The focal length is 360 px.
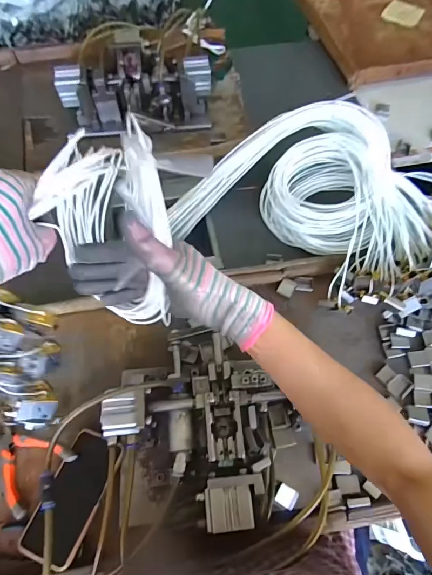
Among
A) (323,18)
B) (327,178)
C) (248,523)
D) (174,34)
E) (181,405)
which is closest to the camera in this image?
(248,523)

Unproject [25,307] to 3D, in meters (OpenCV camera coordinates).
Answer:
(-0.229, 0.028, 0.450)

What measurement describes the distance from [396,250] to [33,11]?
2170mm

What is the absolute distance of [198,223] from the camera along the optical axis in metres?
0.74

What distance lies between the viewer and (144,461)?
1.634 ft

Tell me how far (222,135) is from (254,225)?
236 millimetres

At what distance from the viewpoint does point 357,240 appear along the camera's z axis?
0.60 meters

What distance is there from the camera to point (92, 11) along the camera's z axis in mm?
1872

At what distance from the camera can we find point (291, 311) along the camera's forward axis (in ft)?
2.02

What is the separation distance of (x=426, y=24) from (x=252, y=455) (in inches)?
47.50

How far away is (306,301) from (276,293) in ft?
0.18

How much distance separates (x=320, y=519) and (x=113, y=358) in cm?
38.0

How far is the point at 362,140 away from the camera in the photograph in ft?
1.98

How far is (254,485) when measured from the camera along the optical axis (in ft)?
1.41

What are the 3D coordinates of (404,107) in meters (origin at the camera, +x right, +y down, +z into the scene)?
(0.438, -0.409, 0.879)

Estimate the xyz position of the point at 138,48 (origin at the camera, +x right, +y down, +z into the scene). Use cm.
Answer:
(-16.4, -50.8, 86.8)

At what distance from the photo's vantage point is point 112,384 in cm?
56.0

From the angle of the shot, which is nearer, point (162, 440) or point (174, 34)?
point (162, 440)

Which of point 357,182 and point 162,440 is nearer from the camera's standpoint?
point 162,440

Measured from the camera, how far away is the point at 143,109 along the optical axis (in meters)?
0.81

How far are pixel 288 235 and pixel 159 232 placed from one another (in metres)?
0.41

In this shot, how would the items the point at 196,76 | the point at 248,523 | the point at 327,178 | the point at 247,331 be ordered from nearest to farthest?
the point at 247,331
the point at 248,523
the point at 327,178
the point at 196,76
